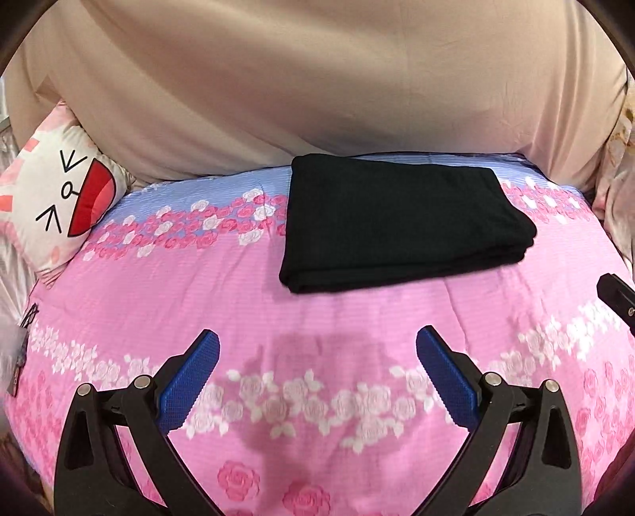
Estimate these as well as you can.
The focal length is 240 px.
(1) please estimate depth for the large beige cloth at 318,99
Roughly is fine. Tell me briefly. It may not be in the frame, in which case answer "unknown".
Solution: Somewhere near 29 cm.
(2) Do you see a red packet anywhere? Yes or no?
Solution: No
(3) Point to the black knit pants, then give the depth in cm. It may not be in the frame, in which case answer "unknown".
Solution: 397,226, 25 cm
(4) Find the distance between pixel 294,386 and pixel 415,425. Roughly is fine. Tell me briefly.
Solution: Straight line: 11 cm.
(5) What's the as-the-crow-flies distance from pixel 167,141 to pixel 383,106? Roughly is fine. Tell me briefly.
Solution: Just about 39 cm.
